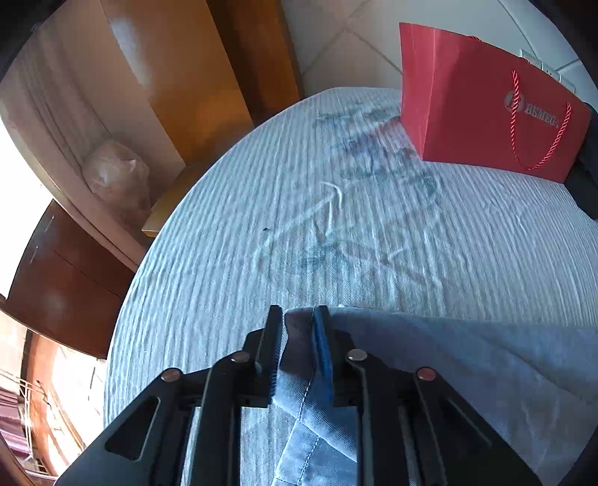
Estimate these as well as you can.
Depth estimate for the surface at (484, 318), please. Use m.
~0.117 meters.
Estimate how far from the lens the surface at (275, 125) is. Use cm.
~29.8 centimeters.
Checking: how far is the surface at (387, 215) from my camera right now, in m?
~0.177 meters.
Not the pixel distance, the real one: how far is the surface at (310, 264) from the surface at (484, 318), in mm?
~137 millimeters.
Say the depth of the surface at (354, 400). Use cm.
~6.6 centimeters.
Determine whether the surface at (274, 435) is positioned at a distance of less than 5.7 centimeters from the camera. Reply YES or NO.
NO.
